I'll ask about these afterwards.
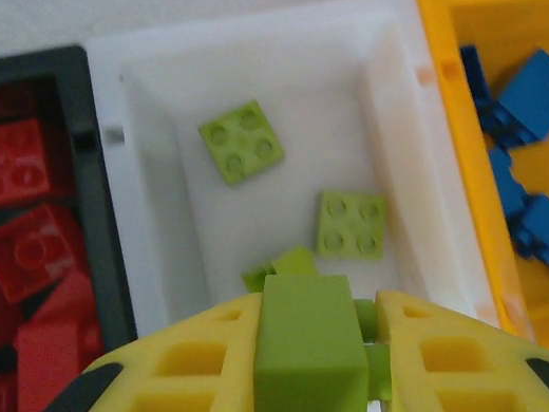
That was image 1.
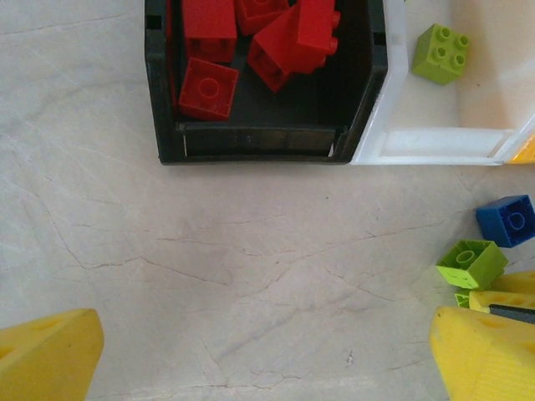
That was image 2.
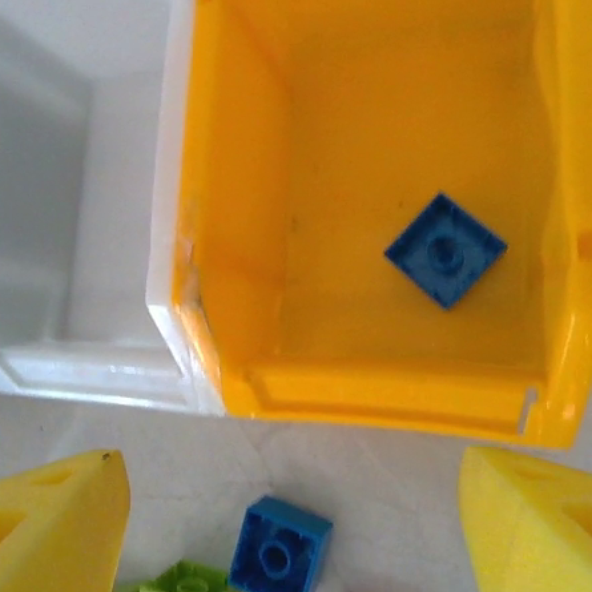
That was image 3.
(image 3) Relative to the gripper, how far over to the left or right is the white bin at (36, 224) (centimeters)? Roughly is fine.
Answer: 12 to the left
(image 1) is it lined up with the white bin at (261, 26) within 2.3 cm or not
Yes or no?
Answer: no
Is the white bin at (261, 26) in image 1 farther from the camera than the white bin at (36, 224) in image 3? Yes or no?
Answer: no
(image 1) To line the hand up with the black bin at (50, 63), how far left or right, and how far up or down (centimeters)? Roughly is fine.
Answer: 9 to the left / 4 up
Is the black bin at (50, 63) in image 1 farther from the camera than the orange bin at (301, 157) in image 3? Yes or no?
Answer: no
